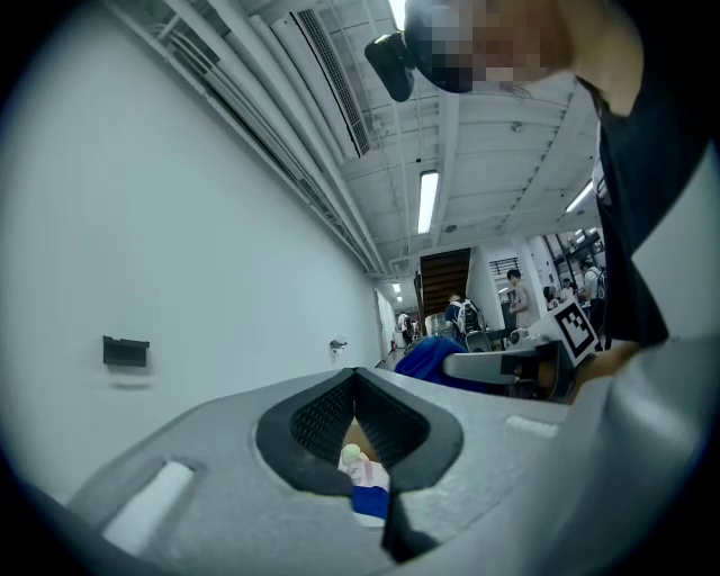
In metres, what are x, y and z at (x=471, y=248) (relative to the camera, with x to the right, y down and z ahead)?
(2.683, -0.826, 3.402)

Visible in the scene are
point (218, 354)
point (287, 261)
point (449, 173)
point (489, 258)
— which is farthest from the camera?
point (489, 258)

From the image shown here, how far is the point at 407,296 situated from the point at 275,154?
4.15 m

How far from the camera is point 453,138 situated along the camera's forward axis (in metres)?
1.20

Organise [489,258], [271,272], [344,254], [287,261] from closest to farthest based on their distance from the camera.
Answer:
[271,272] < [287,261] < [344,254] < [489,258]

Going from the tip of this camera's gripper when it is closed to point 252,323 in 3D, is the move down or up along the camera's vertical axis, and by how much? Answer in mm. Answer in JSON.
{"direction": "down", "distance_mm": 188}

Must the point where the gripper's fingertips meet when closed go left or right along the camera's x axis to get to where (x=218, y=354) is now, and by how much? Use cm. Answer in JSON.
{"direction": "left", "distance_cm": 68.0}

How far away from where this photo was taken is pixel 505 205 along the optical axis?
219.8 cm

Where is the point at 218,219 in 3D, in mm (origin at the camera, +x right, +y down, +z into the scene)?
(-797, -377, 807)

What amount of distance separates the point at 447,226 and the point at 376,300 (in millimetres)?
2326

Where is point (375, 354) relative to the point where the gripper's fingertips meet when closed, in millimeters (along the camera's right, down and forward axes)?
(436, 1488, 3402)

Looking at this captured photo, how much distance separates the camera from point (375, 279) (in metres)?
4.33

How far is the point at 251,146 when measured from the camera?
1060mm

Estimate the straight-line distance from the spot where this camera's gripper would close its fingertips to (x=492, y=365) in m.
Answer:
0.13

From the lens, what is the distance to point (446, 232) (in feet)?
8.25

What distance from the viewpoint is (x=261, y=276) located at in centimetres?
108.8

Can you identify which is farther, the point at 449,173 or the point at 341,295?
the point at 341,295

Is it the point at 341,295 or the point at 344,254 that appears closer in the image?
the point at 341,295

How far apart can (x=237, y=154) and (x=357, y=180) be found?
1368 mm

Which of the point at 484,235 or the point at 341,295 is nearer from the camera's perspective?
the point at 341,295

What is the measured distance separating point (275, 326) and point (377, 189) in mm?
2010

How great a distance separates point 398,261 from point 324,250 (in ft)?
7.12

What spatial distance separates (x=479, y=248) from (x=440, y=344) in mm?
4087

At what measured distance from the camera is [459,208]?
7.801 feet

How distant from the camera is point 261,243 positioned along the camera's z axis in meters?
1.14

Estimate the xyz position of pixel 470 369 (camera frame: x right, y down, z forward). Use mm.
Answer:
(113, 84, 137)

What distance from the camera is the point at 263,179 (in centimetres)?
122.0
